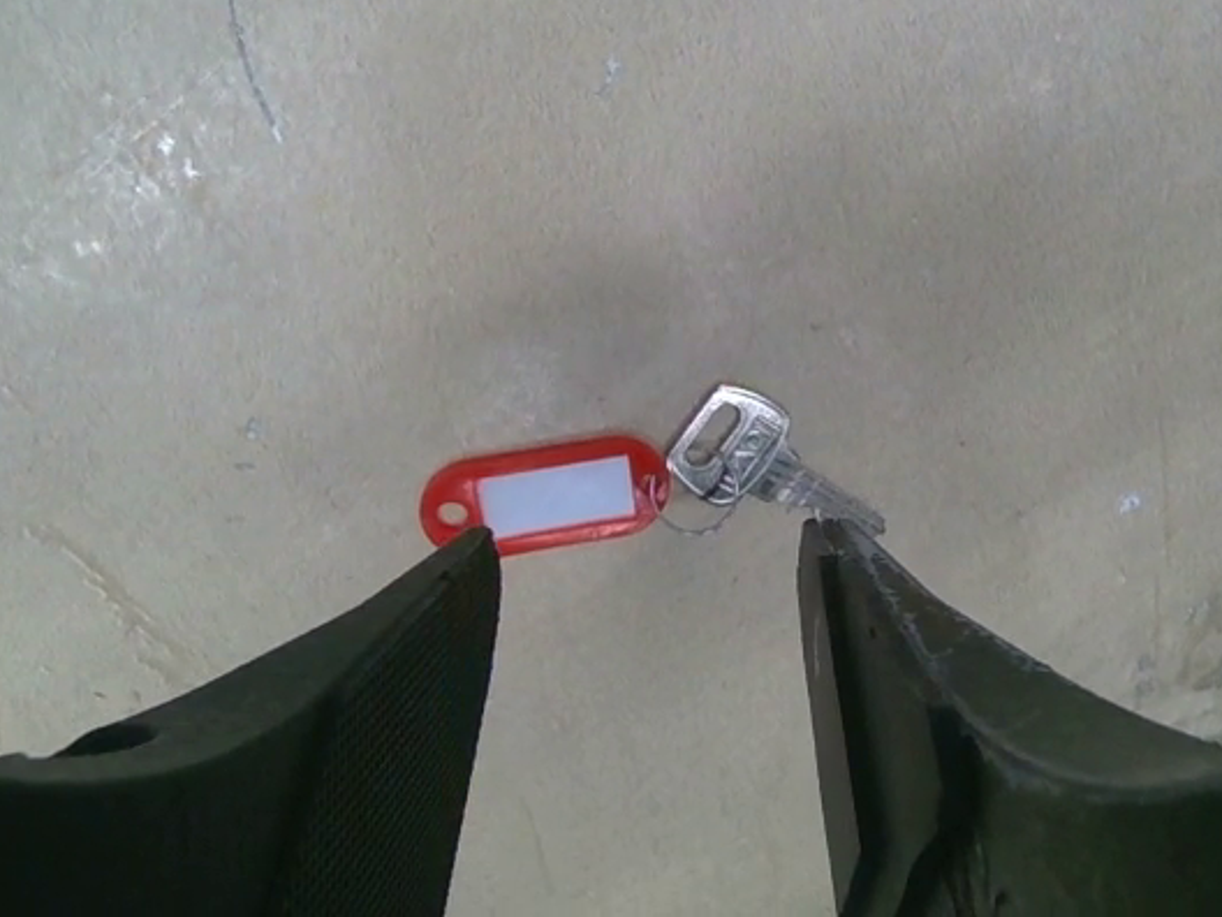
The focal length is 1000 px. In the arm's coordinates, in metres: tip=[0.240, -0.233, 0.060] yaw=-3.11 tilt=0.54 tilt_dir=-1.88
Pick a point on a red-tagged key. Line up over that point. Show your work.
Red-tagged key: at (554, 494)
Going straight down, the gripper lands at: (622, 410)
Gap right in the image ≈ -0.015 m
Gap up in the image ≈ -0.017 m
Image right, in the arm's axes = (cos(yaw), sin(yaw)) = (cos(-3.11), sin(-3.11)) = (-1.000, -0.032)
Image up, in the arm's axes = (-sin(yaw), cos(yaw)) = (0.032, -1.000)
Move = gap right · image right + gap up · image up = -0.015 · (-1.000, -0.032) + (-0.017) · (0.032, -1.000) = (0.014, 0.017) m
Target = tip + move = (0.240, -0.233) + (0.014, 0.017) = (0.254, -0.216) m
Length of the move = √(0.014² + 0.017²) = 0.022 m
Lined up before the move (within 0.02 m)? 0.022 ≥ 0.02, so no
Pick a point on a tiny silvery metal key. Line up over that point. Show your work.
Tiny silvery metal key: at (732, 459)
Going straight down, the gripper lands at: (622, 410)
Gap right in the image ≈ 0.023 m
Gap up in the image ≈ -0.013 m
Image right, in the arm's axes = (cos(yaw), sin(yaw)) = (cos(-3.11), sin(-3.11)) = (-1.000, -0.032)
Image up, in the arm's axes = (-sin(yaw), cos(yaw)) = (0.032, -1.000)
Move = gap right · image right + gap up · image up = 0.023 · (-1.000, -0.032) + (-0.013) · (0.032, -1.000) = (-0.023, 0.012) m
Target = tip + move = (0.240, -0.233) + (-0.023, 0.012) = (0.217, -0.221) m
Length of the move = √((-0.023)² + 0.012²) = 0.026 m
Lined up before the move (within 0.02 m)? 0.026 ≥ 0.02, so no
